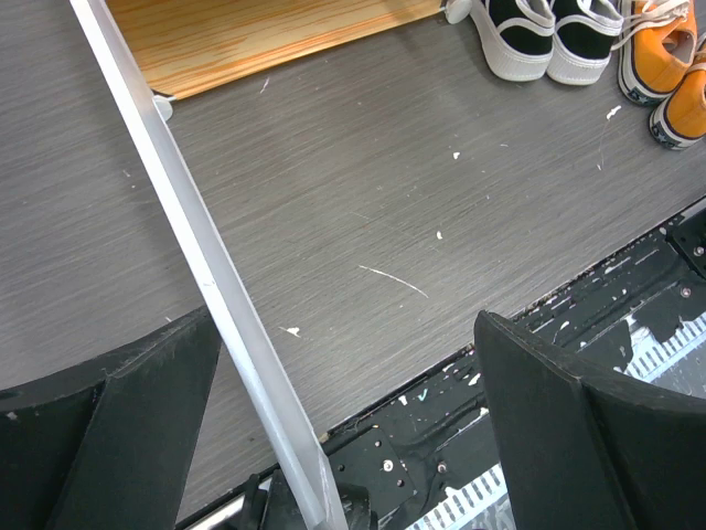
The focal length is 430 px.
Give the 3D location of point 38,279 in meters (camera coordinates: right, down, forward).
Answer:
(-0.305, 0.013, 0.412)

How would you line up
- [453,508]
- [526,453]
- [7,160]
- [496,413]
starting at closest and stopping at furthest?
[526,453] → [496,413] → [453,508] → [7,160]

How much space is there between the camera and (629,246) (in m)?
0.504

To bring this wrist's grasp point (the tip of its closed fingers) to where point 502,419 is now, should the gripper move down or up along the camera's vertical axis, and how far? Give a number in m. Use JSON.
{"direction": "down", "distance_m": 0.027}

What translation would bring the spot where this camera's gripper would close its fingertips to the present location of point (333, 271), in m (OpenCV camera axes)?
(-0.018, -0.012, 0.301)

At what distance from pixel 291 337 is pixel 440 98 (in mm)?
341

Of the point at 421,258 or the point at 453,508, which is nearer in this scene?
the point at 453,508

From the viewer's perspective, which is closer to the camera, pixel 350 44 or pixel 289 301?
pixel 289 301

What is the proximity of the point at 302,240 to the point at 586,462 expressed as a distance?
15.54 inches

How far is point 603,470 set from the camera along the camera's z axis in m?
0.074

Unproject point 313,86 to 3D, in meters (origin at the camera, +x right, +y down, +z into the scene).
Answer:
(-0.047, -0.215, 0.514)

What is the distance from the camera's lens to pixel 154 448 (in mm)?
99

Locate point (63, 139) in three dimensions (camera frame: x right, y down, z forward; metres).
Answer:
(-0.310, -0.136, 0.456)

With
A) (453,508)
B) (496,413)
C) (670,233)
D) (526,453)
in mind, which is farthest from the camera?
(670,233)

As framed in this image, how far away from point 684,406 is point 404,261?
399mm

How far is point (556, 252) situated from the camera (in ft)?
1.606

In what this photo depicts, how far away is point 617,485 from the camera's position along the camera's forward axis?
71 millimetres

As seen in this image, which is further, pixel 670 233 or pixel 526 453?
pixel 670 233

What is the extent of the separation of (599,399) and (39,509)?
9.4 cm

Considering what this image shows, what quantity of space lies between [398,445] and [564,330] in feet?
0.711

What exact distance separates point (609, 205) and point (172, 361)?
55.0 cm

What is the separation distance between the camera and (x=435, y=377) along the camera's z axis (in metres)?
0.431

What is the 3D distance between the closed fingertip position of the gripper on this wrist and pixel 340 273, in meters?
0.302

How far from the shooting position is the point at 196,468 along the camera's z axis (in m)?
0.382

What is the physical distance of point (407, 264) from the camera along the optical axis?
463 millimetres

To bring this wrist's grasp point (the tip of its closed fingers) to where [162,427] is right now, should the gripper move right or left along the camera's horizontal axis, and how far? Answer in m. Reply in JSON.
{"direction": "left", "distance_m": 0.044}

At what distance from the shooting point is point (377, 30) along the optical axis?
0.542m
